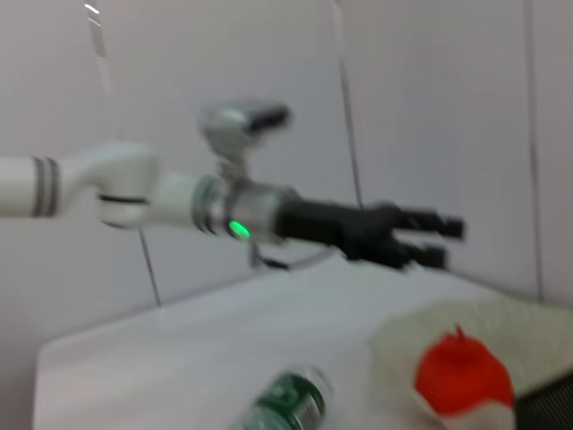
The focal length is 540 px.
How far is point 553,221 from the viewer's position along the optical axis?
64.7cm

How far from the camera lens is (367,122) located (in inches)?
37.32

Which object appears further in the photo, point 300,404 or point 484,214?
point 484,214

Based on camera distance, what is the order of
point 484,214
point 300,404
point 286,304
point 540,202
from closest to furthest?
point 300,404, point 540,202, point 484,214, point 286,304

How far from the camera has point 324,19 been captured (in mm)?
942

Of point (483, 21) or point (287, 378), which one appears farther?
point (483, 21)

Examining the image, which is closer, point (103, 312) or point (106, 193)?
point (106, 193)

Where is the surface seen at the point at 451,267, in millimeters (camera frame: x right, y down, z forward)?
(245, 79, 840)

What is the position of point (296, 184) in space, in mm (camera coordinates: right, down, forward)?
(8, -57, 980)

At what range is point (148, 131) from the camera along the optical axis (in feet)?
2.85

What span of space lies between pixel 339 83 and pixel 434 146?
25.1cm

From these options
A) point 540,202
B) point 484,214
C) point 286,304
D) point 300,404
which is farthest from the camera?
point 286,304

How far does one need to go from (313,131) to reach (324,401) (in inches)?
22.54

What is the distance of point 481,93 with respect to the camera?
27.53 inches

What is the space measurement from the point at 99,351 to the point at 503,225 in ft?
1.92

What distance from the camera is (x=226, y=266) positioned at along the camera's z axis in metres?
0.96

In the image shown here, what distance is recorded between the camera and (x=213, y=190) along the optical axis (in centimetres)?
52.8

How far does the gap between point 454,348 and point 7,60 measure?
71.1 centimetres

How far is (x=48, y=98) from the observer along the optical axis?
0.81m

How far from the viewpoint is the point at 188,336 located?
2.553 feet

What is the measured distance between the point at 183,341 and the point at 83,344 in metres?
0.17

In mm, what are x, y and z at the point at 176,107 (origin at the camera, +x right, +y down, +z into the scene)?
(-187, -176, 880)

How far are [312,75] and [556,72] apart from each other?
1.462 ft
